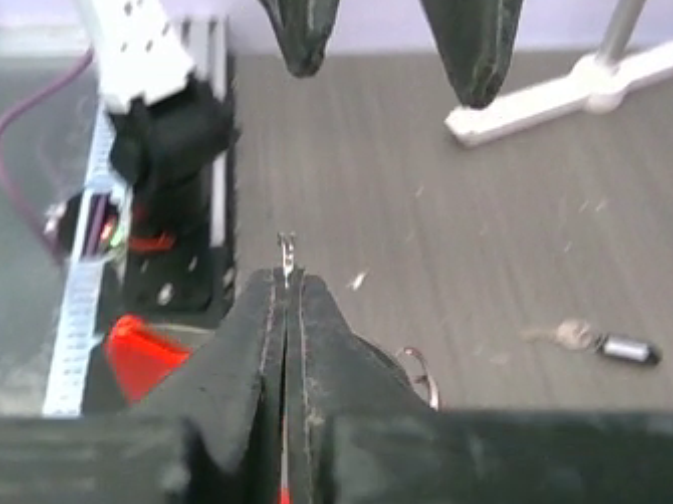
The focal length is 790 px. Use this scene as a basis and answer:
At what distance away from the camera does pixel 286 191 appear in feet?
2.372

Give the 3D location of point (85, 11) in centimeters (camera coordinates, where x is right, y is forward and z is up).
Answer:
(-17.6, 53.3, 16.8)

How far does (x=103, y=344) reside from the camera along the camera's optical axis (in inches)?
23.71

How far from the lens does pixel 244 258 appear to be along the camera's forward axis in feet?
2.195

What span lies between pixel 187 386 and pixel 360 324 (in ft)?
1.773

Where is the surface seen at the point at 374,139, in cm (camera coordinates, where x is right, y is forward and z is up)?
(3.7, 77.4, 11.1)

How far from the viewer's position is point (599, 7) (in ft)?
3.028

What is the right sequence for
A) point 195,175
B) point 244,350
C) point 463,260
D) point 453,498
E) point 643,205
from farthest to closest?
point 643,205 → point 463,260 → point 195,175 → point 244,350 → point 453,498

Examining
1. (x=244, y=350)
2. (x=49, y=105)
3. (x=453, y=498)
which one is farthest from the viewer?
(x=49, y=105)

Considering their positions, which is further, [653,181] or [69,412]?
[653,181]

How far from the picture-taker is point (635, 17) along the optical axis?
29.60 inches

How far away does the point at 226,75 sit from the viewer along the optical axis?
830mm

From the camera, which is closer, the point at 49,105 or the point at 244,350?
the point at 244,350

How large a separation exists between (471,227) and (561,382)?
0.529 feet

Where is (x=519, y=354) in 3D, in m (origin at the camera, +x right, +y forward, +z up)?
(0.139, 0.618, -0.077)

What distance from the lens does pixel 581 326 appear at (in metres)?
0.637

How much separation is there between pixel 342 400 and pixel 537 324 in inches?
22.64

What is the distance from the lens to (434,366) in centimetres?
60.7

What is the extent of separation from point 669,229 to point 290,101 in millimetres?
381

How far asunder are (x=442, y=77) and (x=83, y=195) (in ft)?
1.295

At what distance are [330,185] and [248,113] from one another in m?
0.132

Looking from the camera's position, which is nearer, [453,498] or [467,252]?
[453,498]

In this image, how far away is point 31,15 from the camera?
0.848 metres
